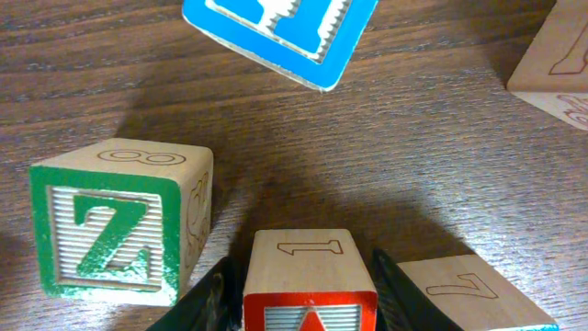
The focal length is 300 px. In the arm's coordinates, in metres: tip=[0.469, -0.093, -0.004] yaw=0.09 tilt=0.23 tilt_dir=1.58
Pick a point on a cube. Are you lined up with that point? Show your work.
Cube: at (548, 82)
Where the gripper would land: (291, 263)
Error right in the picture ~ 0.064 m
Error up in the picture ~ 0.059 m
Picture right, in the arm's axes = (cos(yaw), sin(yaw)) = (cos(0.09), sin(0.09)) = (0.996, 0.090)
Picture up, in the arm's axes = (-sin(yaw), cos(yaw)) = (-0.090, 0.996)
Move = error right * picture right + error up * picture up = 0.064 * (0.996, 0.090) + 0.059 * (-0.090, 0.996) = (0.058, 0.065) m
New position = tip + move = (0.469, -0.093) + (0.058, 0.065) = (0.527, -0.028) m
Length of the move = sqrt(0.058**2 + 0.065**2) = 0.087 m
Lined up (within 0.02 m)? 0.087 >= 0.02, so no
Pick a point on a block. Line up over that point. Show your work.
Block: at (121, 191)
Where the gripper would land: (291, 263)
Error right in the picture ~ -0.036 m
Error up in the picture ~ 0.035 m
Picture right, in the arm's axes = (cos(yaw), sin(yaw)) = (cos(0.09), sin(0.09)) = (0.996, 0.090)
Picture up, in the arm's axes = (-sin(yaw), cos(yaw)) = (-0.090, 0.996)
Move = error right * picture right + error up * picture up = -0.036 * (0.996, 0.090) + 0.035 * (-0.090, 0.996) = (-0.039, 0.032) m
New position = tip + move = (0.469, -0.093) + (-0.039, 0.032) = (0.430, -0.061) m
Length of the move = sqrt((-0.039)**2 + 0.032**2) = 0.050 m
Lined up to begin with (within 0.02 m)? 0.050 >= 0.02, so no
